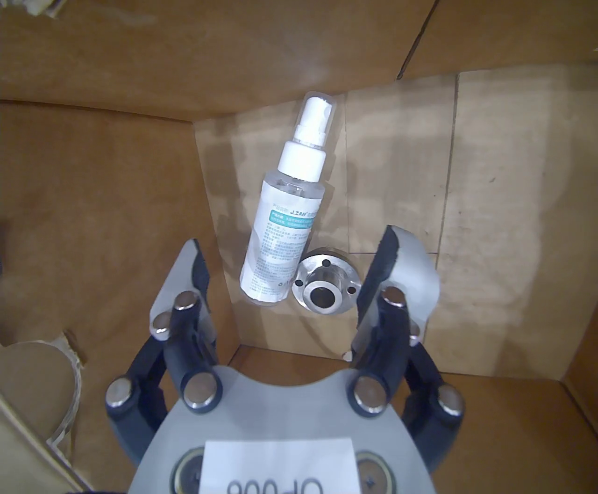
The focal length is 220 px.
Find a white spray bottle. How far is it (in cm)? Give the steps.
Position in the image: (291, 196)
Edges: (261, 189), (318, 208)
Size in the image = √((318 − 261)² + (208 − 189)²) = 60 px
True size ≈ 3.6 cm
Distance = focal length × true size ÷ size in the image = 220 × 3.6 ÷ 60 = 13.2 cm
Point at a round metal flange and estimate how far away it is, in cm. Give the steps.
Position in the image: (327, 285)
Edges: (316, 313), (337, 254)
Size in the image = √((337 − 316)² + (313 − 254)²) = 63 px
True size ≈ 4.7 cm
Distance = focal length × true size ÷ size in the image = 220 × 4.7 ÷ 63 = 16.4 cm
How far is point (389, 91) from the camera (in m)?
0.13
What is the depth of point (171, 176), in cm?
15.2
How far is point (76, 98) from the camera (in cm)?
8.9
